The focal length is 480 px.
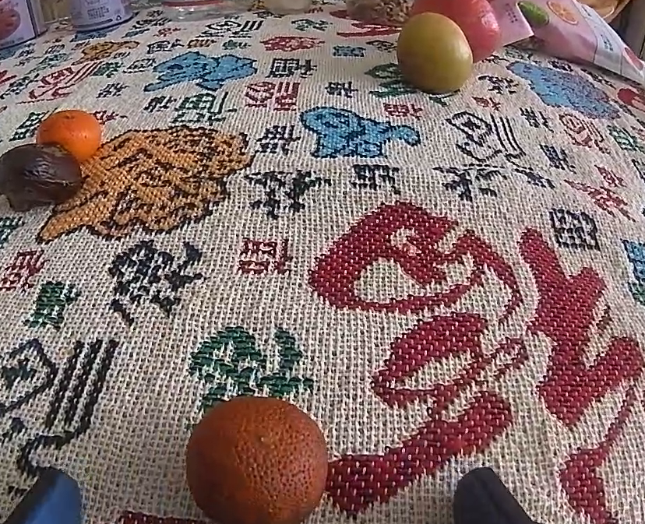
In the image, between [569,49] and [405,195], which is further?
[569,49]

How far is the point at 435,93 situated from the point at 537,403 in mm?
211

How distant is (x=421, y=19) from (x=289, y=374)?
0.777ft

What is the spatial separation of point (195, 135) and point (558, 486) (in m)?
0.215

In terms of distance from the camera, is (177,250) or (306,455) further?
(177,250)

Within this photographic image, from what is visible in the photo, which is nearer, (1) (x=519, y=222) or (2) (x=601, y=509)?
(2) (x=601, y=509)

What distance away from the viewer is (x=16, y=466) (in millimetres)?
104

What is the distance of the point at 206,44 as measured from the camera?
1.121ft

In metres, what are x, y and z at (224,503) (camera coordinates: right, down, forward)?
(-0.019, 0.048, 0.086)

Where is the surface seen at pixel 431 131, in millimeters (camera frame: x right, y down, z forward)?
(58, -69, 241)

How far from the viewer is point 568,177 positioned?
226 mm

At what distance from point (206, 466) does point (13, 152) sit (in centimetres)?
16.6

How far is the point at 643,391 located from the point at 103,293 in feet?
0.622

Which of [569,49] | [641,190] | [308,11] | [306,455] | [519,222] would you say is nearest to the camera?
[306,455]

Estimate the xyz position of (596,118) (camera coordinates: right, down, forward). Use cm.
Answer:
(19.5, -10.8, 29.2)

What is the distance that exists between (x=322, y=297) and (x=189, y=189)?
80 mm

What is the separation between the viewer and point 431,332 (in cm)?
14.7

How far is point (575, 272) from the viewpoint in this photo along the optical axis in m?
0.173

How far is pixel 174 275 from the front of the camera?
16.1cm

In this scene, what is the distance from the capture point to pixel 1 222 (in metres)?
0.184

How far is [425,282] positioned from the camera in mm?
162

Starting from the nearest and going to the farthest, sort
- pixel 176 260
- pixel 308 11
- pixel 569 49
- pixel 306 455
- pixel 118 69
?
1. pixel 306 455
2. pixel 176 260
3. pixel 118 69
4. pixel 569 49
5. pixel 308 11

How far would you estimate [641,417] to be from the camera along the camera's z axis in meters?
0.126
